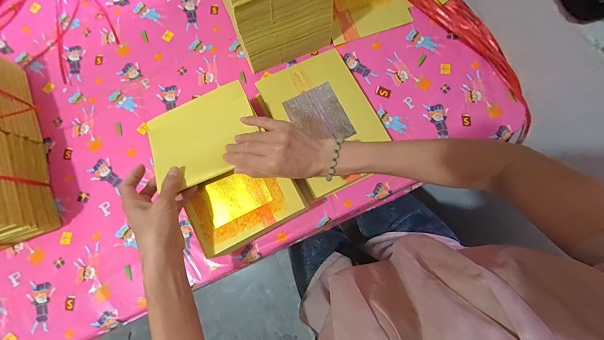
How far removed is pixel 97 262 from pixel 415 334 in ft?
1.641

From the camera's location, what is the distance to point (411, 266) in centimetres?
31.5

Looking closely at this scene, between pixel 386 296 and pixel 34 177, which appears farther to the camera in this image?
pixel 34 177

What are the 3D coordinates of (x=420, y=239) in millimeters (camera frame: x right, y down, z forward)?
(165, 97, 390)

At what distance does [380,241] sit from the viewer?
22.71 inches

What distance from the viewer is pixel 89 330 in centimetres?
45.3

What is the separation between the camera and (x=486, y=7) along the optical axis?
20.53 inches

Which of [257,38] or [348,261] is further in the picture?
[348,261]

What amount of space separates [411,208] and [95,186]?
0.633m

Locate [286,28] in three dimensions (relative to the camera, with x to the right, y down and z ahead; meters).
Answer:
(-0.026, -0.234, 0.465)

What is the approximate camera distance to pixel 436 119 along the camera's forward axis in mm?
514

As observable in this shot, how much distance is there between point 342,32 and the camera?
555mm

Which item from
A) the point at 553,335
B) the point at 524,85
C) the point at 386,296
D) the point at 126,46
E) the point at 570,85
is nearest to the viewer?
the point at 553,335

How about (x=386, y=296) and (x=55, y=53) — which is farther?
(x=55, y=53)

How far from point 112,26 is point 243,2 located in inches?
14.03

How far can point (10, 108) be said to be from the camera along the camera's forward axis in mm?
478

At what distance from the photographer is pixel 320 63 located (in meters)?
0.499

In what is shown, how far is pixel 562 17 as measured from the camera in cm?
40.8

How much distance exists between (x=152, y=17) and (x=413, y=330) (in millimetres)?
694

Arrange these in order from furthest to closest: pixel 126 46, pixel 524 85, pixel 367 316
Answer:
pixel 126 46 → pixel 524 85 → pixel 367 316

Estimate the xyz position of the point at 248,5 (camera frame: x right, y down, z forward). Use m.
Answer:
(-0.077, -0.234, 0.398)

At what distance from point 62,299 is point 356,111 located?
57.8 cm

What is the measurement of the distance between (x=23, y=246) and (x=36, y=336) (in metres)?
0.149
